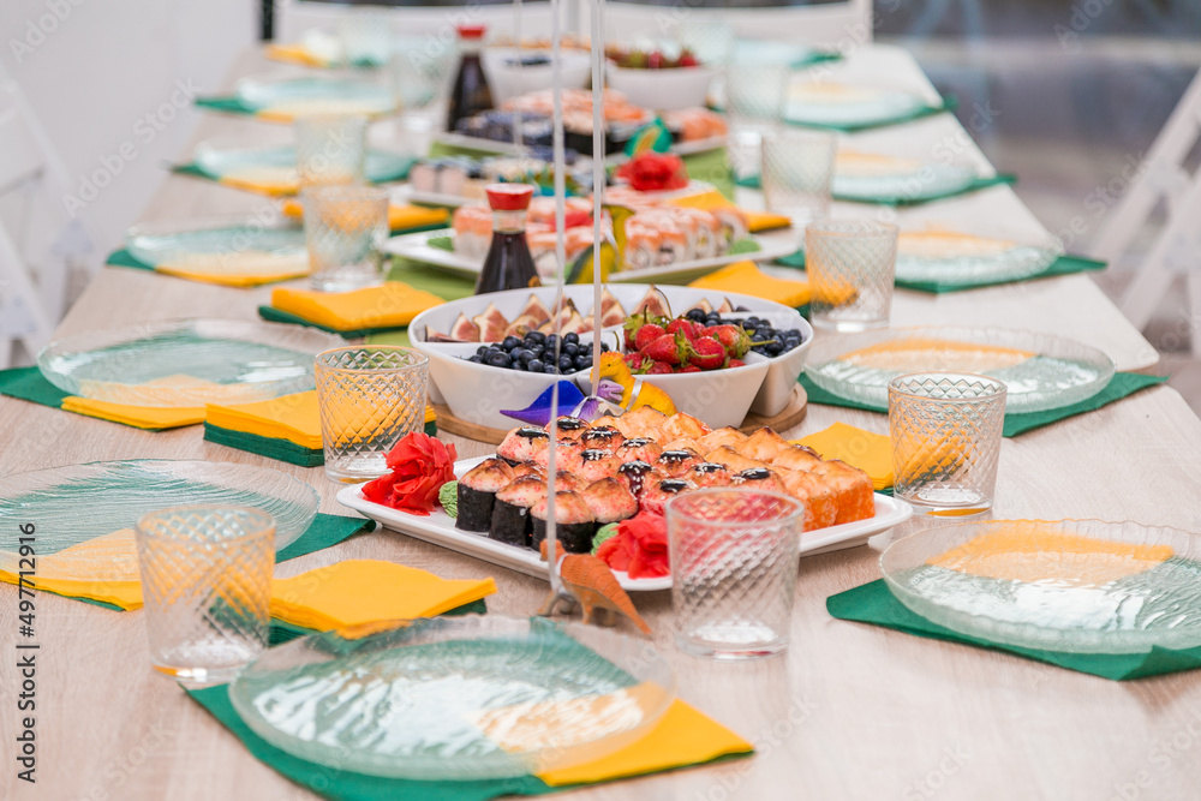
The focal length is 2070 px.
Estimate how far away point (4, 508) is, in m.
1.286
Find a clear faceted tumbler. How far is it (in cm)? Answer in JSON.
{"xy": [205, 589], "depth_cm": 107.1}
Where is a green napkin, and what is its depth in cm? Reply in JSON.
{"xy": [1016, 419], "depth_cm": 146.3}
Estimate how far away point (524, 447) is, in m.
1.235
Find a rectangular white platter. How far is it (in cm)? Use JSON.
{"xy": [535, 567], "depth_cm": 116.5}
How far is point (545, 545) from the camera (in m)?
1.165
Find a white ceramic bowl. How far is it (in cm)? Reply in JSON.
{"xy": [682, 388], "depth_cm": 136.9}
